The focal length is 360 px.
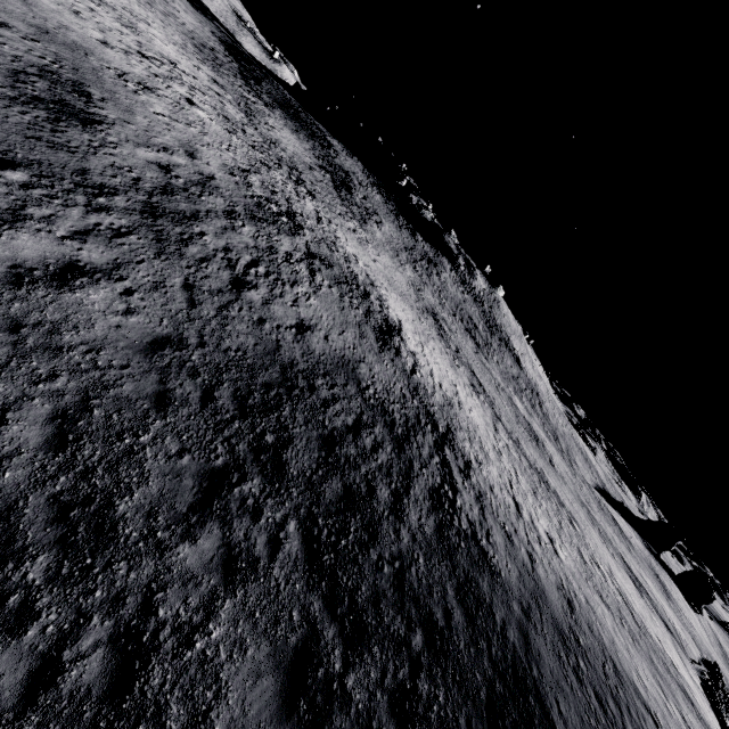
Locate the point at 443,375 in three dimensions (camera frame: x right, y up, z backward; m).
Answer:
(6.08, -0.83, -28.00)

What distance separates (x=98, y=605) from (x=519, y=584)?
14221mm

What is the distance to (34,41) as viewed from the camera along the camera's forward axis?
45.0 ft

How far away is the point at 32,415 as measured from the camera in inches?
269

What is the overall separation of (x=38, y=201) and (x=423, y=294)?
45.0 meters

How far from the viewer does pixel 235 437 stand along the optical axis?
31.5 feet

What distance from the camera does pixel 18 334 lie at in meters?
7.52

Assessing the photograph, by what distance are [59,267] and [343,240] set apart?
25714 mm

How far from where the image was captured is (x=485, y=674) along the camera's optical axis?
396 inches

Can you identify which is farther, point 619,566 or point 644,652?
point 619,566

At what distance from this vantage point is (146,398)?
8594mm

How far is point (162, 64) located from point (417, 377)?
25.4 m

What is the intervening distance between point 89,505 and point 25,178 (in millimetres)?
9295

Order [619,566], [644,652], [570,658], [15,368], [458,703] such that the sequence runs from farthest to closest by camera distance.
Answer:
[619,566], [644,652], [570,658], [458,703], [15,368]

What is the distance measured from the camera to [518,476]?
82.2 feet

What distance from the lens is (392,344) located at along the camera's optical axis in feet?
73.3

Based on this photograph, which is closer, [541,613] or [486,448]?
[541,613]

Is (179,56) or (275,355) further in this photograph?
(179,56)

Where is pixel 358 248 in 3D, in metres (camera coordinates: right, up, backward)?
(-0.62, 11.53, -36.34)

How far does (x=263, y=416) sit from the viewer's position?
1077 centimetres

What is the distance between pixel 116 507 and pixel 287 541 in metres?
3.74

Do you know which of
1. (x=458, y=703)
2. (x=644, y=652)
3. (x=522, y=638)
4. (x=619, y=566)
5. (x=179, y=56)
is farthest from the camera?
(x=619, y=566)

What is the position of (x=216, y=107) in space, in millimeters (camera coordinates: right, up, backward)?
(-11097, 19324, -27422)
